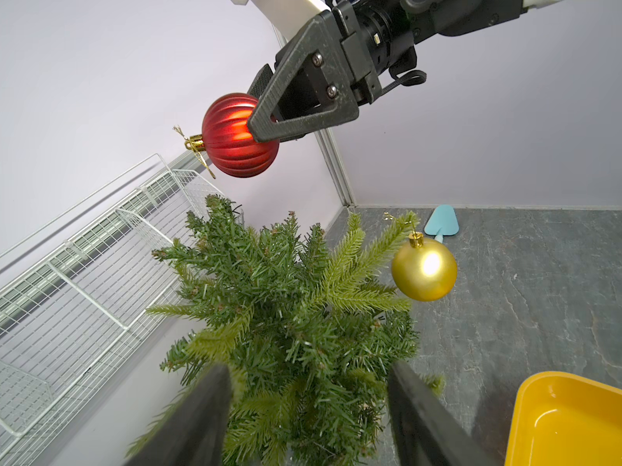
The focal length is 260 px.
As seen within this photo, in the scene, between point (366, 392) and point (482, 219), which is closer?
point (366, 392)

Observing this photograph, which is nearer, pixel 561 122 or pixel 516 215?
pixel 561 122

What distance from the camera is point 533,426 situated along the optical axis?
0.338 meters

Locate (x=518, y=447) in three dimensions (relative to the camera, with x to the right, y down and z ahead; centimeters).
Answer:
(22.9, 22.3, 29.9)

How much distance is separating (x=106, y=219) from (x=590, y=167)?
863 mm

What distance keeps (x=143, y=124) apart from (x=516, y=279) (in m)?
0.709

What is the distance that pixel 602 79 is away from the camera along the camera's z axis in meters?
0.436

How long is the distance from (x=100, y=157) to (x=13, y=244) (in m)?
0.156

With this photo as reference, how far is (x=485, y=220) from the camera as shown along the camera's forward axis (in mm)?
609

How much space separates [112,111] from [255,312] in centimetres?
40.0

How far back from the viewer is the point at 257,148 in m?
0.180

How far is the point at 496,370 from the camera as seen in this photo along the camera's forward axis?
0.400 m

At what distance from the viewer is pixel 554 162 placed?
530 mm

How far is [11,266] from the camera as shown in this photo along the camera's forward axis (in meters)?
0.346

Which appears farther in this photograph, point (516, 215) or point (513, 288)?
point (516, 215)

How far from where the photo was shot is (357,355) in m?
0.230

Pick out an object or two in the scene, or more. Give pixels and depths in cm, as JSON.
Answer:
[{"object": "gold ornament", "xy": [424, 270], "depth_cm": 24.3}]

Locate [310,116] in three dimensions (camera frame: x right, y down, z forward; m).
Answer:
(-0.001, -0.077, 0.182)
